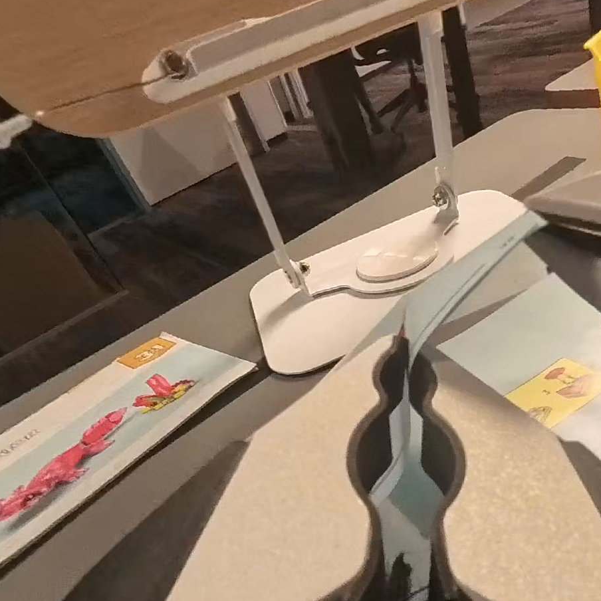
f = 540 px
Can you tell how much farther the camera is from the open instruction booklet seen at (600, 389) than from the pale blue page seen at (455, 284)?
[1] 188 mm [2] 111 mm [3] 317 mm
2
Can you tell how much farther the camera is from the point at (548, 58) than from the point at (401, 283)?
[1] 3073 mm [2] 5713 mm [3] 1653 mm
1
Can you tell how much farther the camera is from the point at (249, 117) than from the point at (536, 490)?
[1] 2246 mm [2] 4091 mm
2
Can you tell how much farther the camera is from the white stand seen at (320, 303) than from the point at (598, 267)?
[1] 121 mm [2] 188 mm [3] 450 mm [4] 291 mm
4
Can you tell how much farther the camera is from the point at (358, 225) than from the point at (131, 59)?
[1] 207 mm [2] 442 mm
1
Give me the direct distance from the open instruction booklet seen at (600, 389) to the white stand seen at (320, 303).
[1] 54 mm [2] 27 mm [3] 108 mm [4] 216 mm
4
I need the actual distance from the pale blue page seen at (455, 284) to the point at (548, 58), not the on-screen one.
[1] 2342 mm [2] 11456 mm [3] 6749 mm [4] 3976 mm
4
